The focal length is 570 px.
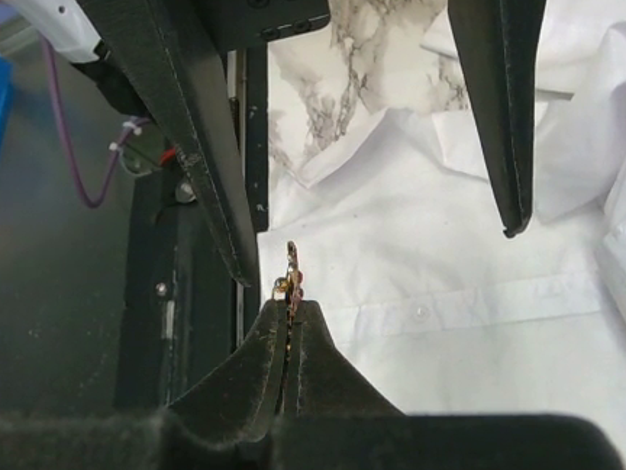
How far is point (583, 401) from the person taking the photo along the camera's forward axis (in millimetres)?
340

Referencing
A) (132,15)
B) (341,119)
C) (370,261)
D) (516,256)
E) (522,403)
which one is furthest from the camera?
(341,119)

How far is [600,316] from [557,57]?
7.82 inches

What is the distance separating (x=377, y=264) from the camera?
437mm

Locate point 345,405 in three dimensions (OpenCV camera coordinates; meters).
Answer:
(0.005, 0.024, 0.080)

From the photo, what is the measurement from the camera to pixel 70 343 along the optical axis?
56.6cm

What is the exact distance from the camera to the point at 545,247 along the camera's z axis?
38.2 cm

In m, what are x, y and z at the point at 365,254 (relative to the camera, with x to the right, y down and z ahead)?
(0.041, 0.015, 0.444)

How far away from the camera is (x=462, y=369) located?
380mm

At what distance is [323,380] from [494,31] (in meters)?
0.086

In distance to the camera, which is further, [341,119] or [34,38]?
[34,38]

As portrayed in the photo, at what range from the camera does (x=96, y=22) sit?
0.396 ft

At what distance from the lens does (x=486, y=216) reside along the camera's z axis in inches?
16.17

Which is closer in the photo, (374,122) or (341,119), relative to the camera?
(374,122)

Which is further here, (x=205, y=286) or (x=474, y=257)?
(x=205, y=286)

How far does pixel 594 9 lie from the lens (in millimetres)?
428

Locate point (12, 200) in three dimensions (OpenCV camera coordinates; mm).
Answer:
(-371, -42, 702)

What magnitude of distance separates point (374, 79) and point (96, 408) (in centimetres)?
39.1

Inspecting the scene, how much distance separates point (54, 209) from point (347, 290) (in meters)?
0.397

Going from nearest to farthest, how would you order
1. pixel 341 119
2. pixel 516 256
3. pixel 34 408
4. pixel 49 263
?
pixel 516 256 → pixel 341 119 → pixel 34 408 → pixel 49 263

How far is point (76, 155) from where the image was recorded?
0.676m

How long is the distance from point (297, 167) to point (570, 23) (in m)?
0.248

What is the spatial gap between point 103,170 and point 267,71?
0.219 m
